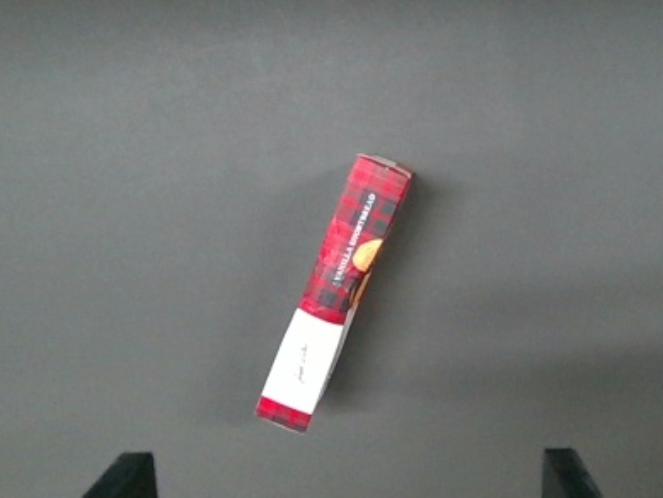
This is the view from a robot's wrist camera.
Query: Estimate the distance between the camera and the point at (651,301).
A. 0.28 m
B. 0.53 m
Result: B
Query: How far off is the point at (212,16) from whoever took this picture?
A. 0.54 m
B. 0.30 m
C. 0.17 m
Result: A
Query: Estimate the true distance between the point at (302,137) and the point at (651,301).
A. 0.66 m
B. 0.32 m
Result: B
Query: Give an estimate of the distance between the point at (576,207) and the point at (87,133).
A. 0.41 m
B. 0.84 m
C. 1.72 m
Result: A
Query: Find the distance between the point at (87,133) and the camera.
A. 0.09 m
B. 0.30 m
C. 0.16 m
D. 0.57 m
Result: D
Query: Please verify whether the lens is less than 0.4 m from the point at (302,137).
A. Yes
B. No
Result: B
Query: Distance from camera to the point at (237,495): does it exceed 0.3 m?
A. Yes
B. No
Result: A
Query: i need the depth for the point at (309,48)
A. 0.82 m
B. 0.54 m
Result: B
